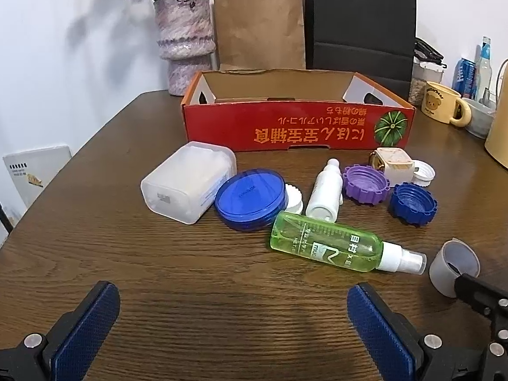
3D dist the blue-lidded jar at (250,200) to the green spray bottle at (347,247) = 9.2 cm
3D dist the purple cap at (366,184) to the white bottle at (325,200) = 7.4 cm
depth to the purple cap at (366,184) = 26.0 cm
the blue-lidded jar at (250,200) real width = 6.3 cm
